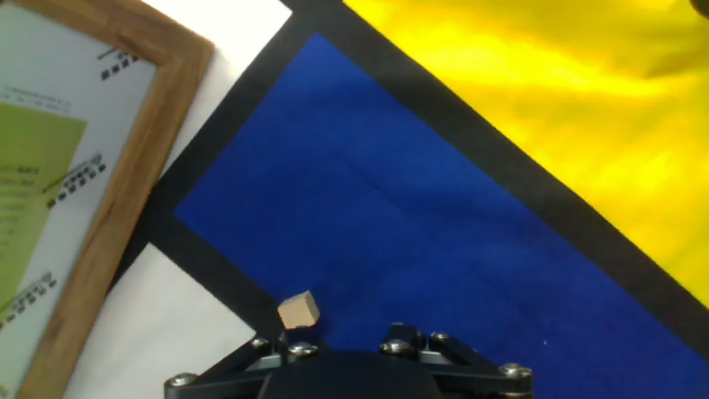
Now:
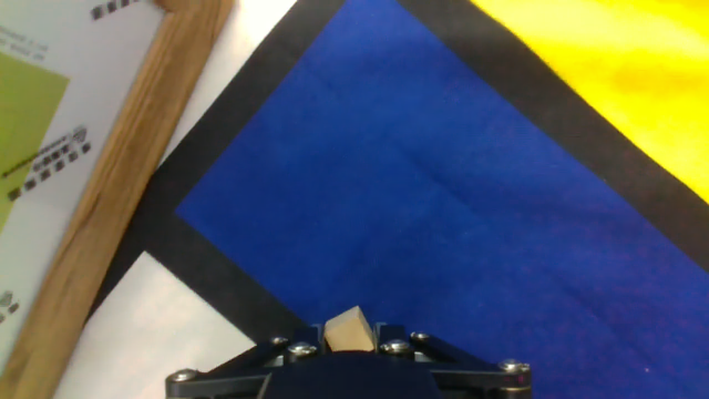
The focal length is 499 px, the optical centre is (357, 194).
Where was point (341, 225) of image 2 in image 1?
[300, 224]
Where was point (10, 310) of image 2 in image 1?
[50, 285]
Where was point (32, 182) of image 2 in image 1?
[63, 194]
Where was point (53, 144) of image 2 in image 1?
[77, 167]
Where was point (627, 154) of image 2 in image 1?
[527, 169]
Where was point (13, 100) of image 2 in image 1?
[48, 140]
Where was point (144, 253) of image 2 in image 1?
[149, 244]
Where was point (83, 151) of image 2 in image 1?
[99, 170]
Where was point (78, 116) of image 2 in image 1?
[94, 146]
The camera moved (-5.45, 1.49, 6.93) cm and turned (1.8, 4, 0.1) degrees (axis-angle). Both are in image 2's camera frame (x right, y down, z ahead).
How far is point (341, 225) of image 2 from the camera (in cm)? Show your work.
Same point in image 1: (300, 224)
Lens distortion: small
Without the rotation = (300, 224) rotated by (-1.8, -4, -0.1) degrees = (264, 240)
Disparity in x = 264 - 341 = -77 px
Pixels from centre = 264 - 357 = -93 px
Depth = (focal length * move right - pixels from centre * move ahead) / disparity = (499 * (-5.45) - (-93) * 6.93) / (-77) = (-2719.55 - (-644.49)) / (-77) = -2075.06 / (-77) = 26.9 cm
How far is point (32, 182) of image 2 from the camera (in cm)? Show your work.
Same point in image 1: (63, 194)
Lens distortion: small
Without the rotation = (63, 194) rotated by (-1.8, -4, -0.1) degrees = (14, 211)
Disparity in y = 211 - 182 = 29 px
Pixels from centre = 211 - 194 = 17 px
Depth = (focal length * move down - pixels from centre * move ahead) / disparity = (499 * 1.49 - 17 * 6.93) / 29 = (743.51 - 117.81) / 29 = 625.7 / 29 = 21.6 cm
